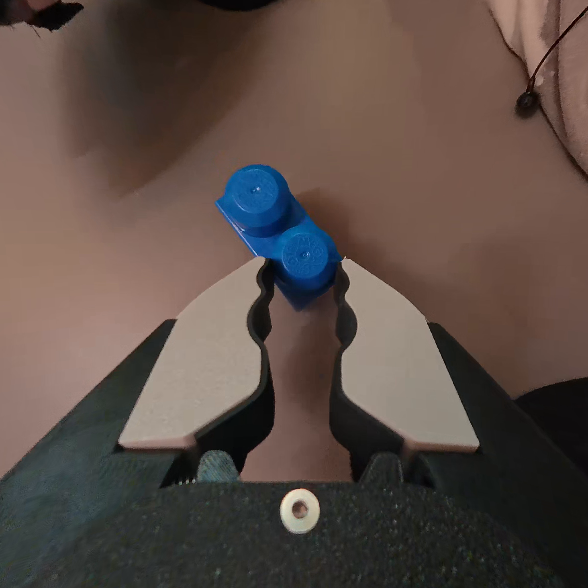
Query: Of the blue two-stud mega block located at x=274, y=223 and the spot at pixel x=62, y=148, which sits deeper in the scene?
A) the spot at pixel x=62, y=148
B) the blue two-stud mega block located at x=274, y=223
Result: A)
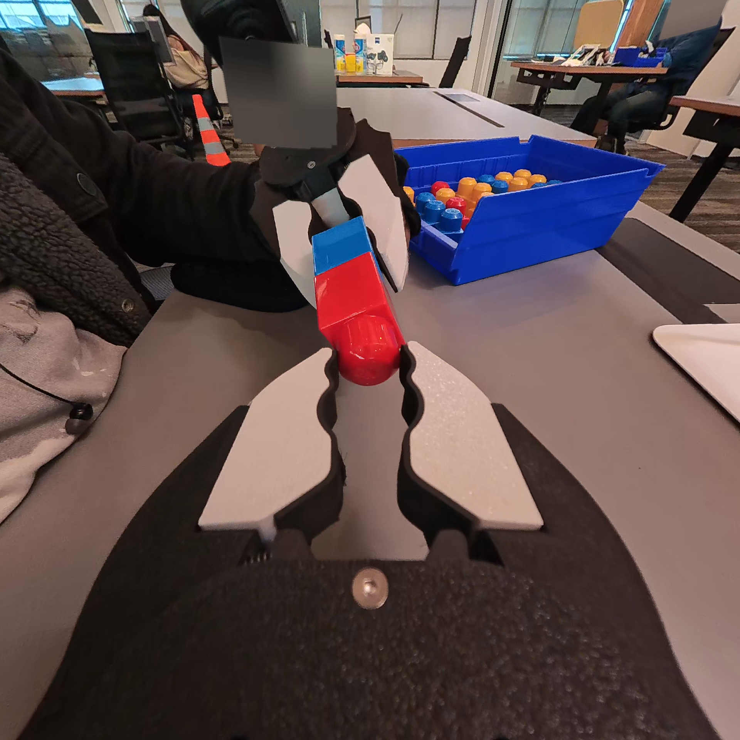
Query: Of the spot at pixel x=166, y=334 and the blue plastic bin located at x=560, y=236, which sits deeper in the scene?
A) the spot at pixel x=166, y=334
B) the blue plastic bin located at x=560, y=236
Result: B)
